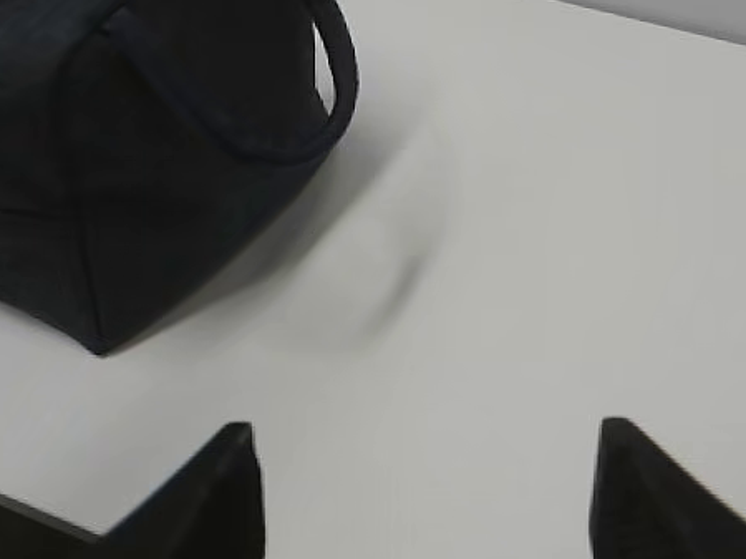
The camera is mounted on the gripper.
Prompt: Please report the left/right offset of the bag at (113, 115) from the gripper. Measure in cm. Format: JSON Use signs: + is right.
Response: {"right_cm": -12.9}

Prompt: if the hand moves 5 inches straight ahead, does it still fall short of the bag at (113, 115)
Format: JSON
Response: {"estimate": true}

